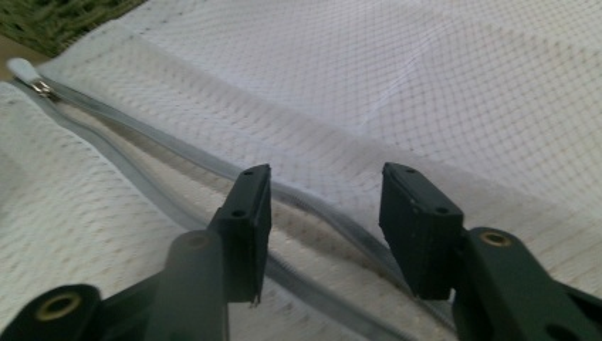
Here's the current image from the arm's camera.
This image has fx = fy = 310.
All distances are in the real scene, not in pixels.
### How far is the spot at (85, 215) away from the spot at (347, 233)?
About 10.9 centimetres.

### How far is the spot at (386, 114) away from the spot at (567, 111)?
About 9.5 centimetres.

### How far is the spot at (405, 191) away from the spot at (98, 139)?
About 14.9 centimetres.

### The spot at (567, 111) and the spot at (347, 233): which of them is farther from the lens?
The spot at (567, 111).

### Tell me how much more distant the spot at (124, 125) is than the spot at (405, 191).
About 7.5 centimetres.

